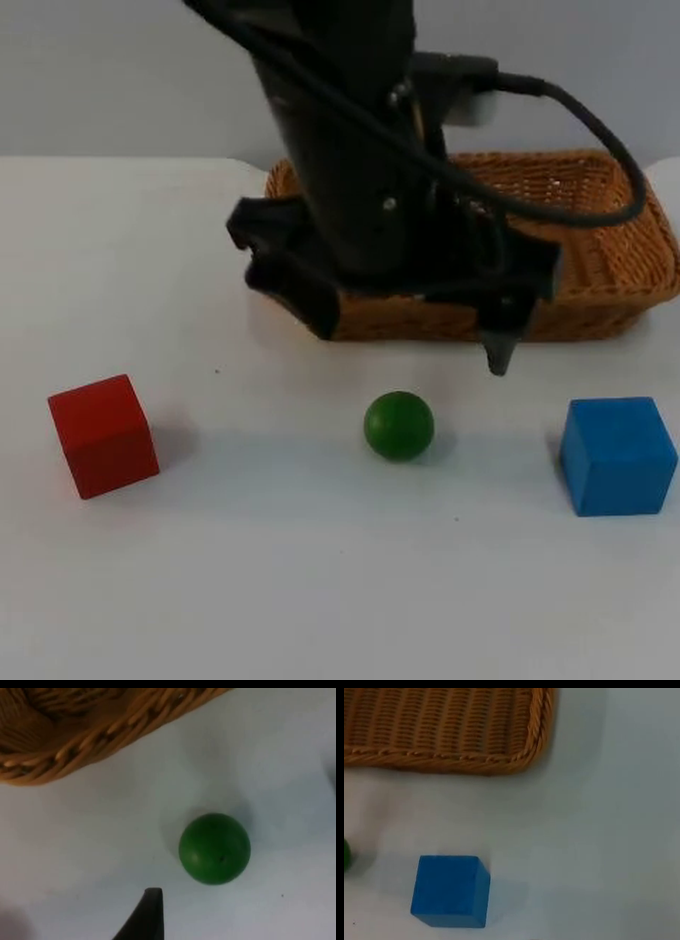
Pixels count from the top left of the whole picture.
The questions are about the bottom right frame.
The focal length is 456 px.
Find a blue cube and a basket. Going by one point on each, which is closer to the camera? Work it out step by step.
Blue cube: pixel (449, 891), depth: about 36.5 cm
Basket: pixel (433, 724), depth: about 47.5 cm
Depths: 36.5 < 47.5
Answer: blue cube
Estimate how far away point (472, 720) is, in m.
0.47
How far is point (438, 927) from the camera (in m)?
0.41
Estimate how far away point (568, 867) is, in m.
0.42
